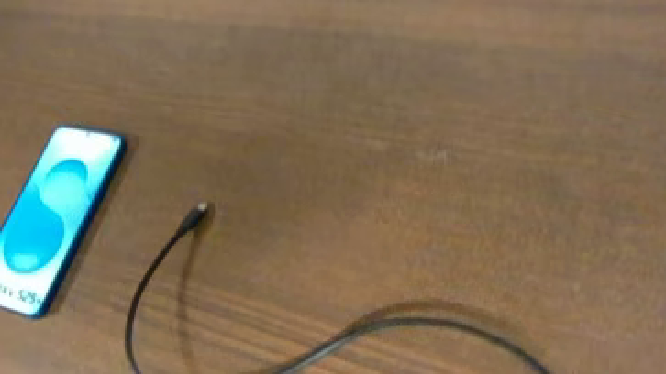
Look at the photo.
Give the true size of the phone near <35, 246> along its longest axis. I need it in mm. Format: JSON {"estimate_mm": 155}
